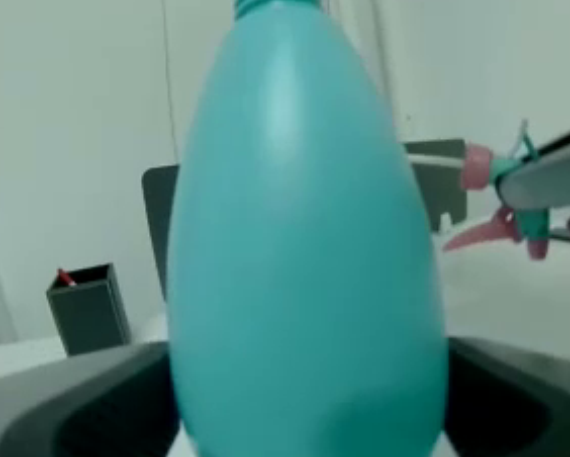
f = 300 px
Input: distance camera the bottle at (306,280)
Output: 53 mm
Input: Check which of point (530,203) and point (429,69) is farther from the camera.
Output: Point (429,69)
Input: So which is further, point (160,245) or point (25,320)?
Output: Point (25,320)
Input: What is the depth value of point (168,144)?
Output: 684 mm
